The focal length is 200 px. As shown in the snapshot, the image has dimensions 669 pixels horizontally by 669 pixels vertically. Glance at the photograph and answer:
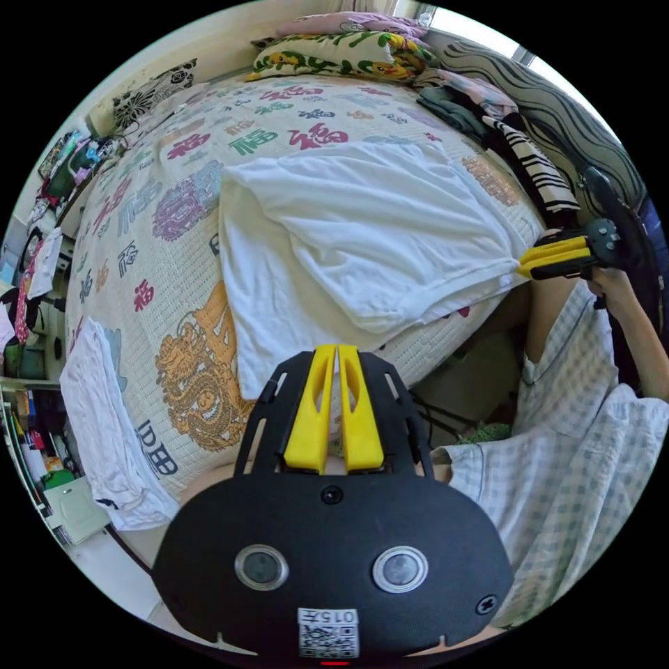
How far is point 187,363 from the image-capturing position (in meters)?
0.208

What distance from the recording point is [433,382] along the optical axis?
2.514ft

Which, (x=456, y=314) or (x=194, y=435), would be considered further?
(x=456, y=314)

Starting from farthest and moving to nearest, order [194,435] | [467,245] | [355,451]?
[467,245]
[194,435]
[355,451]

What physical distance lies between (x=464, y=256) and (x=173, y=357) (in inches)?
17.32

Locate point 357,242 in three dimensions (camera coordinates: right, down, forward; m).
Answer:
(0.025, -0.125, 0.230)

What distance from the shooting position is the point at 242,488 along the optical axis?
0.045 meters

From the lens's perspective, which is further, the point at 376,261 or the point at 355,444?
the point at 376,261

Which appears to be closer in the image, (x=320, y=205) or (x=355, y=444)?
(x=355, y=444)

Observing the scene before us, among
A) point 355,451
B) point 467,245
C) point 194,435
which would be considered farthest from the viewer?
point 467,245

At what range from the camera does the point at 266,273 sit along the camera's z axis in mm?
222

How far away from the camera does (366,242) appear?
231 mm

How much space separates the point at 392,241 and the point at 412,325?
0.115 metres

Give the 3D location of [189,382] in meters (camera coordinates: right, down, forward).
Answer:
(-0.189, 0.054, 0.205)

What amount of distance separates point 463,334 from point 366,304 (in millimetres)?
167

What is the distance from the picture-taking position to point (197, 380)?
0.207 meters

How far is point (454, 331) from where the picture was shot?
0.252m

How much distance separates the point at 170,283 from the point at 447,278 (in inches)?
15.60

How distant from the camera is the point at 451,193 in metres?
0.256

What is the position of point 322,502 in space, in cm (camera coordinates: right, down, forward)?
(-0.4, 4.5, 4.3)

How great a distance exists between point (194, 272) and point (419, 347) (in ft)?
1.063

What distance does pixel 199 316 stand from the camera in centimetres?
21.6

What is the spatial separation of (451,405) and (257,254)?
0.911m
